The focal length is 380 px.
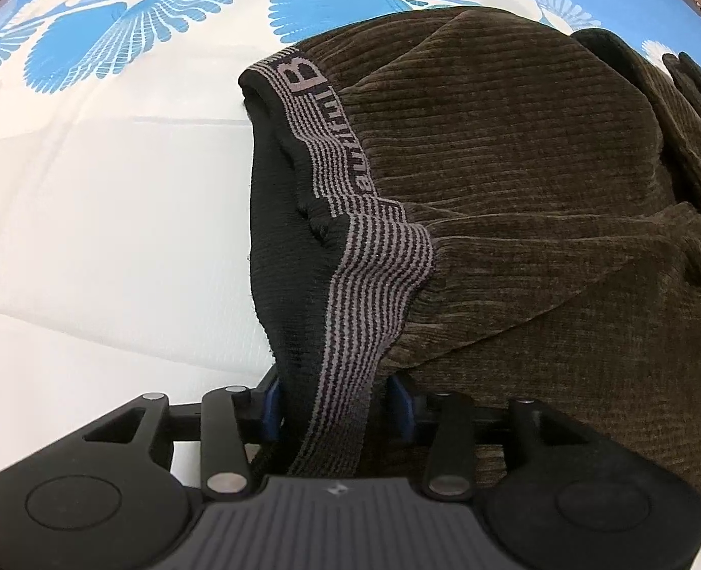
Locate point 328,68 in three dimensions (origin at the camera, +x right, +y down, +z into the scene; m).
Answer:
(-0.012, -0.119, 0.184)

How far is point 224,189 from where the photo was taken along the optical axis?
196 mm

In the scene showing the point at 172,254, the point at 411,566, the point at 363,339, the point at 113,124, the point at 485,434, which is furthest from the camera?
the point at 113,124

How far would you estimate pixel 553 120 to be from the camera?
0.174 metres

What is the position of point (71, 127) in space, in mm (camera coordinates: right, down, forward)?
(-207, -117, 206)

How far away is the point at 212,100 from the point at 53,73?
20.2cm

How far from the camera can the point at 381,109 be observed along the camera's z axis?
17.9 cm

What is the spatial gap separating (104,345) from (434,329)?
0.532 feet

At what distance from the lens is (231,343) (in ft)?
0.560

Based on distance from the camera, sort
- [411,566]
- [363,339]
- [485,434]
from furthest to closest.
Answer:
1. [363,339]
2. [485,434]
3. [411,566]

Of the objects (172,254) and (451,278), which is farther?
(172,254)

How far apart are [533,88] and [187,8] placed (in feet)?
0.997

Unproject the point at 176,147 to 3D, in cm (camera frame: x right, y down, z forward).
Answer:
(-10.7, -8.5, 20.4)

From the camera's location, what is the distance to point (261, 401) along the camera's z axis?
0.341ft

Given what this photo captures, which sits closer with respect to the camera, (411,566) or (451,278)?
(411,566)

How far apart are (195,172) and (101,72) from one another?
16.3 centimetres

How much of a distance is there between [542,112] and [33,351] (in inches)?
12.54

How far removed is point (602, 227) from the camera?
0.163 m

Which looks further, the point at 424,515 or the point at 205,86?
the point at 205,86

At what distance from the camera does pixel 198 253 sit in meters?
0.183

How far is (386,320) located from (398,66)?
13.6cm

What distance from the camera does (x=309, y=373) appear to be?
0.126 meters

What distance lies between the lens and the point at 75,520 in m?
0.040
